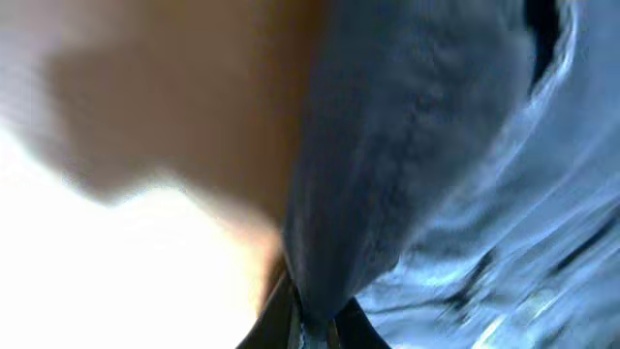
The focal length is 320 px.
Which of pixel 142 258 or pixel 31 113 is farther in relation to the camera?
pixel 142 258

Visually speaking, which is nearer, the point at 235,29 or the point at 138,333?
the point at 235,29

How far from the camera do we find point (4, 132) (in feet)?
0.219

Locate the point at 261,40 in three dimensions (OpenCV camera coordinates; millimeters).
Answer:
(-13, -34, 79)

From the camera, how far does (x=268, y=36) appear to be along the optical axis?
0.079 metres

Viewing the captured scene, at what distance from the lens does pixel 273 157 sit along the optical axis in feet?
0.316

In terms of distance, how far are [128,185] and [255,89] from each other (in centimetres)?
4.2

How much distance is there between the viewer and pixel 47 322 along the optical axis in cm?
9.1

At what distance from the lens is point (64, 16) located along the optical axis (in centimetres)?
6.2

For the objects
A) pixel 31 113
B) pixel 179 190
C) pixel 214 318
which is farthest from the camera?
pixel 214 318

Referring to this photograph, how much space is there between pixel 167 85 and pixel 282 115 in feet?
0.102

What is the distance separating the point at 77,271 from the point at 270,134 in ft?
0.219

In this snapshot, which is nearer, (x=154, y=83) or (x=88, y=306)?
(x=154, y=83)

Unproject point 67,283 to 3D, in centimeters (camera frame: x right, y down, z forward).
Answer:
(-6.9, 3.1, 8.8)

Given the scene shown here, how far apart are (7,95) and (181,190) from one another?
4.1 cm

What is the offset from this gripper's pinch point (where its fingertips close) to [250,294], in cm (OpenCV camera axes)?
(-2.3, 1.1, 2.4)

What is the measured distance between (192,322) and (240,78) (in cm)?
8.9

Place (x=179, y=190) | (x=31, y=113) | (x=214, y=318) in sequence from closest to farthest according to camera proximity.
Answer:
1. (x=31, y=113)
2. (x=179, y=190)
3. (x=214, y=318)

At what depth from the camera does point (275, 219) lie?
0.351ft

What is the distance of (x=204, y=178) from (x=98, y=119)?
2.9 centimetres

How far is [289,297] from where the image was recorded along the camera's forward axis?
0.073 metres

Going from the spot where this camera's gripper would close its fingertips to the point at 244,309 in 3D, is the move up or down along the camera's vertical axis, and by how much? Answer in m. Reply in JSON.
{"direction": "down", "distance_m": 0.018}

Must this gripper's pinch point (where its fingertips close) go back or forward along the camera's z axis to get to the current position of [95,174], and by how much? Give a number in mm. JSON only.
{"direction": "back", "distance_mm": 17}

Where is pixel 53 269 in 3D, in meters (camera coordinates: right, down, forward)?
(-0.070, 0.025, 0.085)

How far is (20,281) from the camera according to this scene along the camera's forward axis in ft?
0.271

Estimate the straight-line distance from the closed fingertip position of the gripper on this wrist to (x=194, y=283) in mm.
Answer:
41

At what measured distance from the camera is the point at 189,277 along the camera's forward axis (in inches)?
4.09
